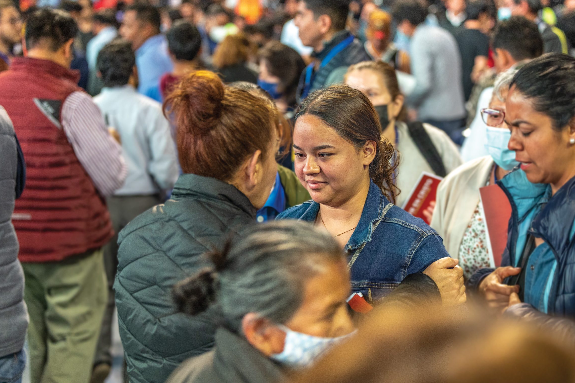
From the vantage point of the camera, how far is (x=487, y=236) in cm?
491

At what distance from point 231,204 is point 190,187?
123 millimetres

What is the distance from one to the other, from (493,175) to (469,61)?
9219 mm

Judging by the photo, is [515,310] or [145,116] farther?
[145,116]

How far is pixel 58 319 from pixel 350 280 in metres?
3.05

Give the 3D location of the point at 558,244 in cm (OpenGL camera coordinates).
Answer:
(77, -15, -363)

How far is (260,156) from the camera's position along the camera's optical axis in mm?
3830

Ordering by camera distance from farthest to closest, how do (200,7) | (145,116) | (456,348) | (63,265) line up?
(200,7) → (145,116) → (63,265) → (456,348)

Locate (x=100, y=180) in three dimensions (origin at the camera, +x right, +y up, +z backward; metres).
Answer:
(-0.96, 0.05, -6.57)

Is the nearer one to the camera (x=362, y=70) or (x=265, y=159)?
(x=265, y=159)

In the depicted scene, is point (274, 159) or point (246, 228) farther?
point (274, 159)

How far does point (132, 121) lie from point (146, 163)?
1.12ft

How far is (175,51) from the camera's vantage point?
369 inches

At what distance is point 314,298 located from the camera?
88.2 inches

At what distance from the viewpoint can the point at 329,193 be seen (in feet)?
12.9

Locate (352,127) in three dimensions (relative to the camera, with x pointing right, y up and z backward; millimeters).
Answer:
(202, 197, -3971)

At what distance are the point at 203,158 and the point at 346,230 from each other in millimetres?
574

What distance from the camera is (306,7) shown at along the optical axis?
8.42 metres

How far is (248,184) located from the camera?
3.76m

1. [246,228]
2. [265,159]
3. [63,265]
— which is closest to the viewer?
[246,228]

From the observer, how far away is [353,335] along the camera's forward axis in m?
1.86

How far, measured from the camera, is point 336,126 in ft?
13.0

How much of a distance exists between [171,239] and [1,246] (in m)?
1.20
